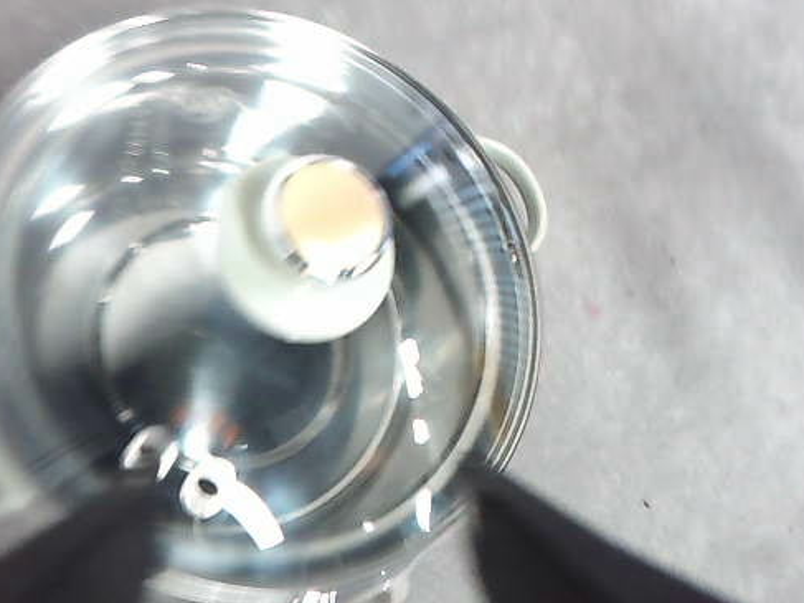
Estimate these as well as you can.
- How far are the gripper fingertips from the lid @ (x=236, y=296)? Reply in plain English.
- It measures 14.7 cm.
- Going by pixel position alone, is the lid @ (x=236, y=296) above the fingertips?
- Yes.
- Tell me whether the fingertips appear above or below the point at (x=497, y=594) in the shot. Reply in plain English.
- The fingertips appear above the point at (x=497, y=594) in the shot.
